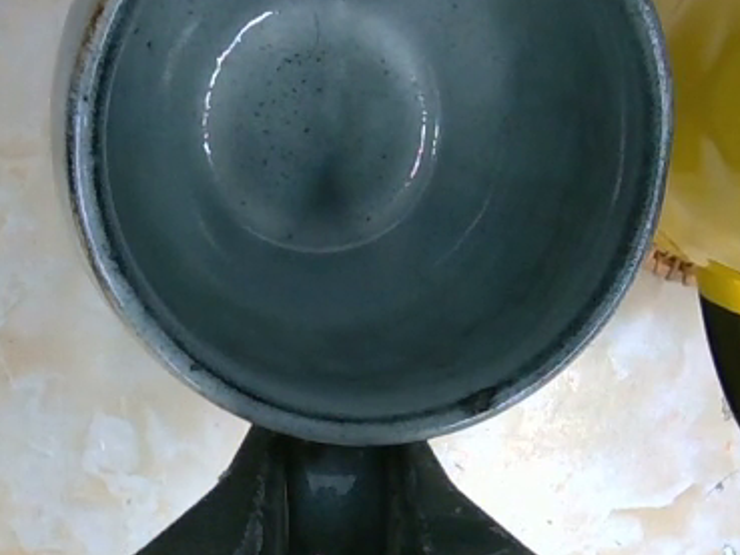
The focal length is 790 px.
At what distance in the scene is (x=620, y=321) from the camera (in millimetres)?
219

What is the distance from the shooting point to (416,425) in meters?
0.106

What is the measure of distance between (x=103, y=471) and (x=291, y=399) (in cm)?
12.0

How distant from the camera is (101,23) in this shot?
91 mm

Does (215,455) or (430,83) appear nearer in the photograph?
(430,83)

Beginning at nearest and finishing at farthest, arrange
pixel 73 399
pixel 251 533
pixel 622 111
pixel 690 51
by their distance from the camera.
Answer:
1. pixel 251 533
2. pixel 622 111
3. pixel 690 51
4. pixel 73 399

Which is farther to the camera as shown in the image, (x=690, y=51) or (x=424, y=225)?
(x=690, y=51)

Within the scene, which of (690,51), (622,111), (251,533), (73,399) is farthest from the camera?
(73,399)

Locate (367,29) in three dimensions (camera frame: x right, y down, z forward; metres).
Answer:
(0.000, -0.037, 0.121)

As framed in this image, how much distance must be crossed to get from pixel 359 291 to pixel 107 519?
124 mm

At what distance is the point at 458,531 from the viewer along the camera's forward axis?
0.090 metres

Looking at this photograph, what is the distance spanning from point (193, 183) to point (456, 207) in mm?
42

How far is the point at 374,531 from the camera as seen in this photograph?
0.120 meters

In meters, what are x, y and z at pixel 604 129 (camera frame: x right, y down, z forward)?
(0.033, -0.021, 0.113)

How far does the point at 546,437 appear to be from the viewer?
220 millimetres

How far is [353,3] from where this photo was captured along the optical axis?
0.389 feet

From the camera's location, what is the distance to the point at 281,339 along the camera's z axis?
4.54 inches

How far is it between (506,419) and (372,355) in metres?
0.111

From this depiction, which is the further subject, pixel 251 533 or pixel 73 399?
pixel 73 399

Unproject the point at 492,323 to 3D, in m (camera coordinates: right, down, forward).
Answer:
(0.018, 0.007, 0.116)

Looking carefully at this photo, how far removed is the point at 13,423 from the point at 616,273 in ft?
0.524

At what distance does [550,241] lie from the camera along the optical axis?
0.387ft

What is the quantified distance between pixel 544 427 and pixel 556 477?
0.016 m
